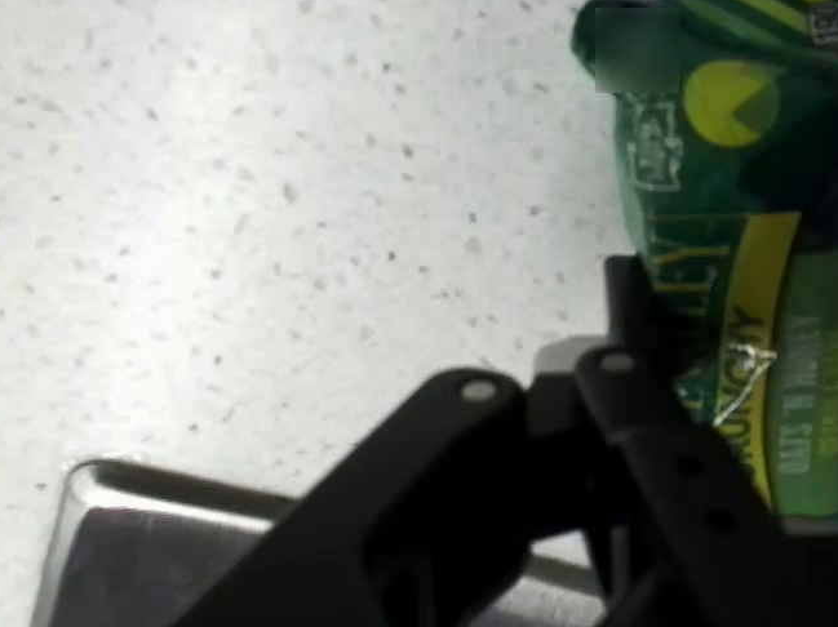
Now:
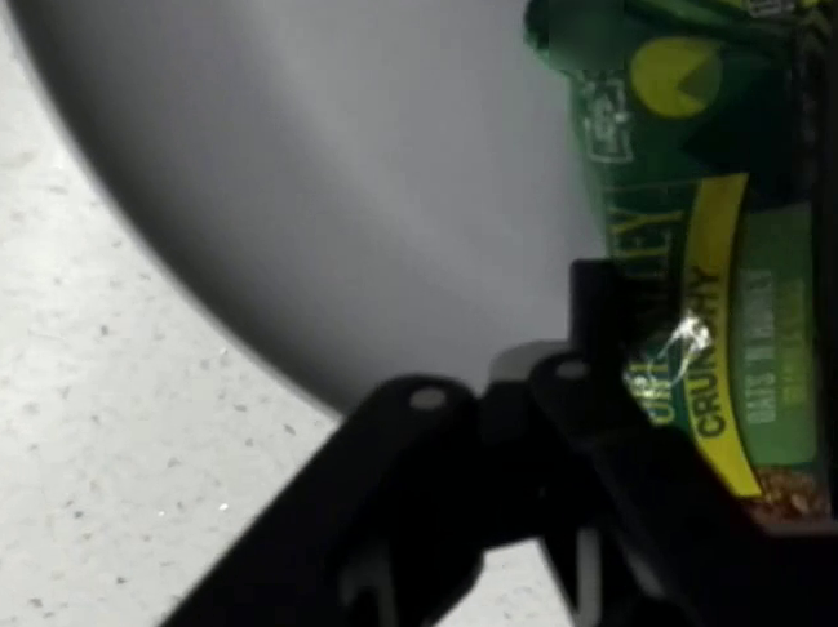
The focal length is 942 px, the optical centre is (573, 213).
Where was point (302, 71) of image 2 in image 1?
out of view
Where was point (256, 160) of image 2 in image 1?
out of view
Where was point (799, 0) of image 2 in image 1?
moved
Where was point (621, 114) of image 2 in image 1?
moved
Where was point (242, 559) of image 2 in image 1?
on the gripper
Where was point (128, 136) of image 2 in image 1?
out of view
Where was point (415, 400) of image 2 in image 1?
on the gripper
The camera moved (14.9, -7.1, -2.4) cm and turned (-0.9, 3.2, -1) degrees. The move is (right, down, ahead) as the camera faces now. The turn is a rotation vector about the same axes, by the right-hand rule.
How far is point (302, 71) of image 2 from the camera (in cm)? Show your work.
In image 1: out of view, so can't triangulate
Estimated depth ≈ 16.7 cm
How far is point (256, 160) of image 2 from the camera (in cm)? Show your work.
In image 1: out of view, so can't triangulate
Estimated depth ≈ 17.1 cm
